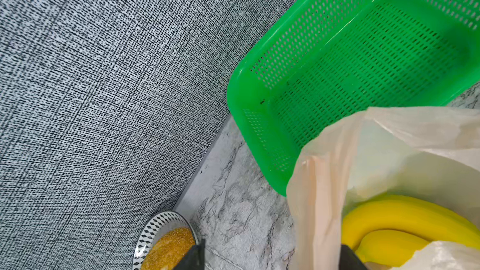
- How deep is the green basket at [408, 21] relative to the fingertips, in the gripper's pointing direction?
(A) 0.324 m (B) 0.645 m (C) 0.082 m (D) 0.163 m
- (A)
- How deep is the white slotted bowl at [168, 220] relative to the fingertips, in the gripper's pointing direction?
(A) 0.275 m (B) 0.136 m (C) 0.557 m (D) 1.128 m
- (A)
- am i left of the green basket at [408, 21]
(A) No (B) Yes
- (B)
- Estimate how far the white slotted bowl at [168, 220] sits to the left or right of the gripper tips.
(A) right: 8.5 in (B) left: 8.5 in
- (B)
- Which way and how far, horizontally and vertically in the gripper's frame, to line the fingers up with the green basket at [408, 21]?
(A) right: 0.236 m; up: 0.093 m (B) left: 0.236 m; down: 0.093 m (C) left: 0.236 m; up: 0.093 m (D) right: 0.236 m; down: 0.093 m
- (A)
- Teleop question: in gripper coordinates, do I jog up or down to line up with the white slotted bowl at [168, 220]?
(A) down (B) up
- (A)
